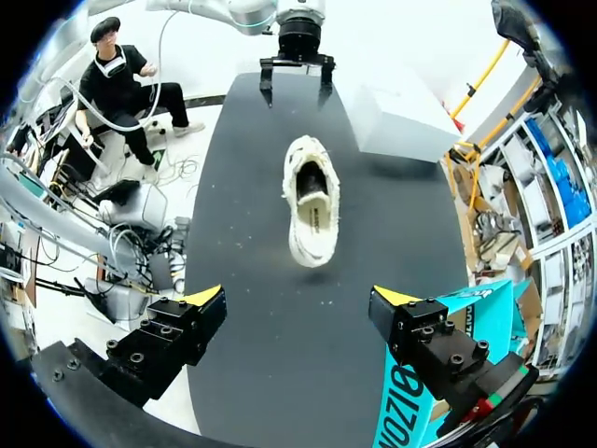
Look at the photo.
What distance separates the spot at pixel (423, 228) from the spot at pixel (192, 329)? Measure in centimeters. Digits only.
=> 48.8
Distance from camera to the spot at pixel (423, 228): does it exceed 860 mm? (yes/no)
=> no
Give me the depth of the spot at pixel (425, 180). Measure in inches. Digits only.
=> 18.3
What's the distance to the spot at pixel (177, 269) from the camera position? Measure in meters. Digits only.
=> 0.893
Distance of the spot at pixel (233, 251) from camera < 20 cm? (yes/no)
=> no
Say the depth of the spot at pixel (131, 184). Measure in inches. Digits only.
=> 28.6
